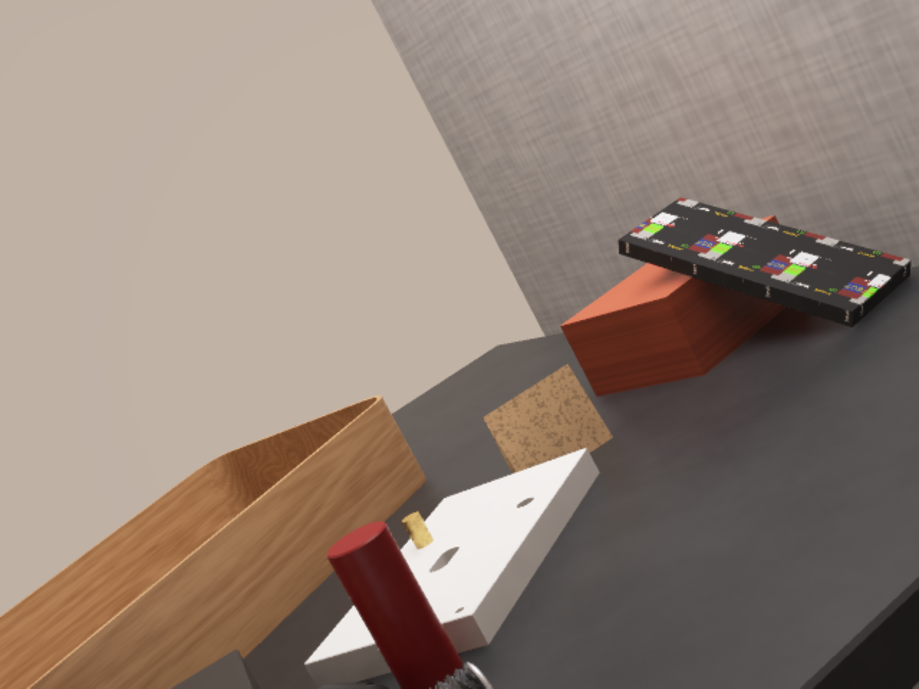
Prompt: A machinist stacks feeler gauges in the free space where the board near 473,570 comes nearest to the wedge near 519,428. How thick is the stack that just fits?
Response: Roughly 0.6 centimetres.

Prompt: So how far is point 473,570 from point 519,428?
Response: Roughly 15.3 centimetres.

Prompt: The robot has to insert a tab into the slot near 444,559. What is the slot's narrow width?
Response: Roughly 1.2 centimetres.

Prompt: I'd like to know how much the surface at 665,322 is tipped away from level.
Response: Roughly 90°.

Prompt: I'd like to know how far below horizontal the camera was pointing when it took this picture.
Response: Roughly 9°.

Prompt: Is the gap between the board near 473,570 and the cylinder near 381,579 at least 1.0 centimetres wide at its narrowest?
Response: No.

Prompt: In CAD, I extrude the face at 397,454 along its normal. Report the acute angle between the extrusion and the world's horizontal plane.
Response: Roughly 0°.

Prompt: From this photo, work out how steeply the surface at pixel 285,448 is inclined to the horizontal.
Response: Roughly 90°.

